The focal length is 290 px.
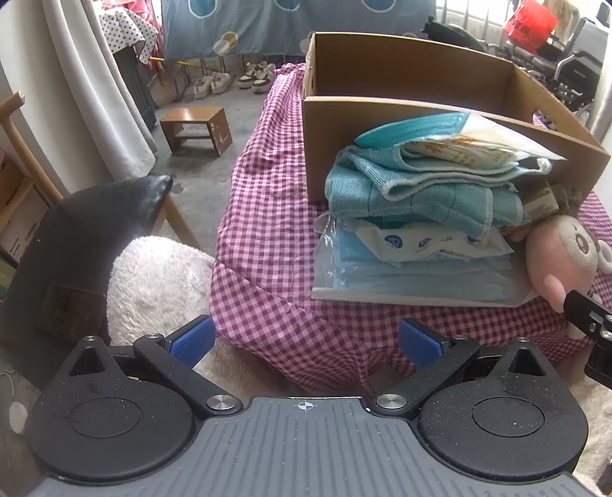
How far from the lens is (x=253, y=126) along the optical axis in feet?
4.12

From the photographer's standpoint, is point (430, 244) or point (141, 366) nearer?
point (141, 366)

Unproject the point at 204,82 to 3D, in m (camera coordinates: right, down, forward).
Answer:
(-0.673, -1.114, 1.549)

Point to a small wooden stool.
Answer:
(197, 128)

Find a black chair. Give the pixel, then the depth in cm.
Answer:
(88, 229), 37.4 cm

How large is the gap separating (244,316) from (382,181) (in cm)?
14.8

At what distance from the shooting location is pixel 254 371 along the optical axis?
24.5 cm

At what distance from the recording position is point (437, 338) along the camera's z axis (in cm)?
10.2

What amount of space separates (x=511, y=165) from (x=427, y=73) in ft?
1.09

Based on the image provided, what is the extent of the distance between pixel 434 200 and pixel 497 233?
0.260ft

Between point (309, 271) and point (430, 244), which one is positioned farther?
point (309, 271)

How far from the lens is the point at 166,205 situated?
431mm

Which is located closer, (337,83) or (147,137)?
(337,83)

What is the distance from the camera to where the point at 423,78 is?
0.40 metres

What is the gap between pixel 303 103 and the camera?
0.20 meters

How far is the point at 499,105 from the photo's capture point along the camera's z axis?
0.40 metres

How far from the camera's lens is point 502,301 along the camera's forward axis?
8.02 inches

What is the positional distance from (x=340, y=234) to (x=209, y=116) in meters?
1.03

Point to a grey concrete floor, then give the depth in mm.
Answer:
(211, 155), 1145 mm

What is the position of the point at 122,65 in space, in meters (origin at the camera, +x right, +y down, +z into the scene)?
(-0.876, -0.884, 0.925)
